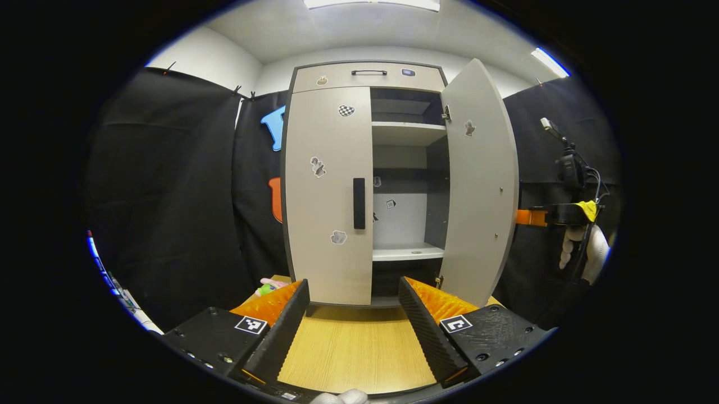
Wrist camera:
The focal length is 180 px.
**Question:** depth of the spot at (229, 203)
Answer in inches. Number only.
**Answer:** 32.8

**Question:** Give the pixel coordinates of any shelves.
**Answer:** (406, 126)

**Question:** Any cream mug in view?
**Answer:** No.

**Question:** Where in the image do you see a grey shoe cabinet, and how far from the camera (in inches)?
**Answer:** (365, 76), 16.8 in

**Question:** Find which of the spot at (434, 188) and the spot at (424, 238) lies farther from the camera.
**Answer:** spot at (424, 238)

